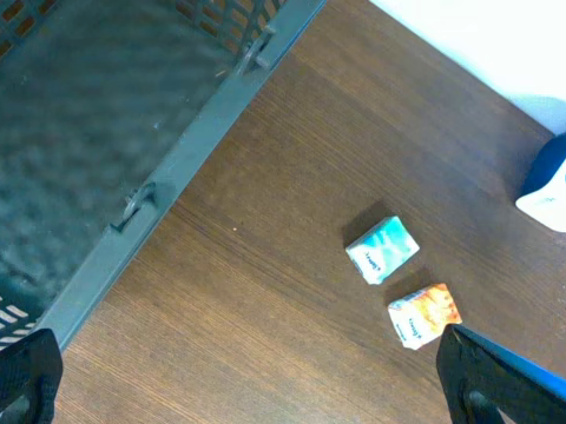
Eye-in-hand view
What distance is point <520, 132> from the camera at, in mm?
592 mm.
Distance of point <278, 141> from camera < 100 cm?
Yes.
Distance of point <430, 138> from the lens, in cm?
55.2 cm.
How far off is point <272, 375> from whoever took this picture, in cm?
44.3 cm.
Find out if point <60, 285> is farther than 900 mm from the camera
No.
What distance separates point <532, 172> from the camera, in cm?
57.3 cm.
